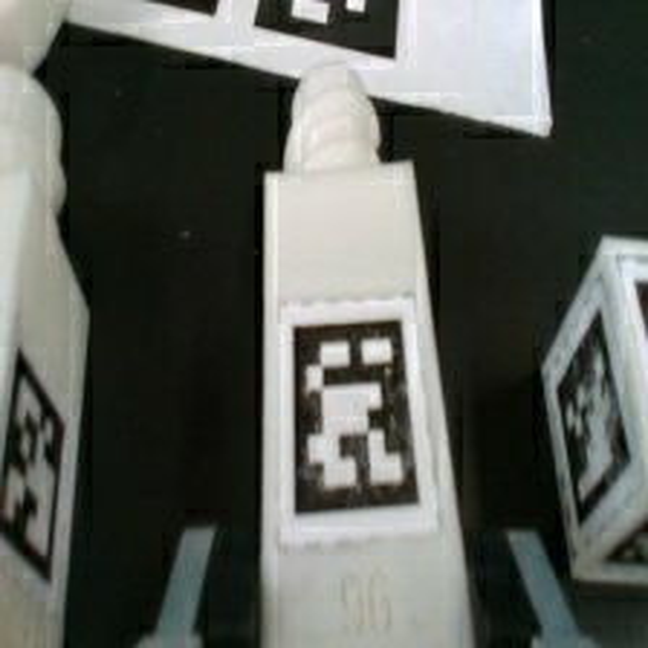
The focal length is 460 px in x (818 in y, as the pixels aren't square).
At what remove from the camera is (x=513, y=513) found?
0.345ft

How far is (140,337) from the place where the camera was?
11.5 centimetres

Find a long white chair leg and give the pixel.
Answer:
[348, 348]

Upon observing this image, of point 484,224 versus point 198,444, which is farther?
point 484,224

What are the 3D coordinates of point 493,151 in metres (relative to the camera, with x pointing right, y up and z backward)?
(0.051, 0.029, -0.141)

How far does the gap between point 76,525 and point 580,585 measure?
0.110 meters

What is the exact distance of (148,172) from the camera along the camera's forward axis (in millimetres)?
131

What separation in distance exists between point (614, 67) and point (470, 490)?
0.354ft

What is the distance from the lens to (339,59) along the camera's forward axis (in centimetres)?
15.0

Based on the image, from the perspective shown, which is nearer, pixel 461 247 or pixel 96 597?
pixel 96 597

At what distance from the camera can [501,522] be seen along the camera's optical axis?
0.343 ft

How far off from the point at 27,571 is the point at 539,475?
4.21 inches

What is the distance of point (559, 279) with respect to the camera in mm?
127

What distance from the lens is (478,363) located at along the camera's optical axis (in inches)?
4.61

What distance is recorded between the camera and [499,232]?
0.429ft

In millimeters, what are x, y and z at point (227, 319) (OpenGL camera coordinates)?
(-26, 0, -117)

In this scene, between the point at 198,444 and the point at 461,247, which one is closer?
the point at 198,444

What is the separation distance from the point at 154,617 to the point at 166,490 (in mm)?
15
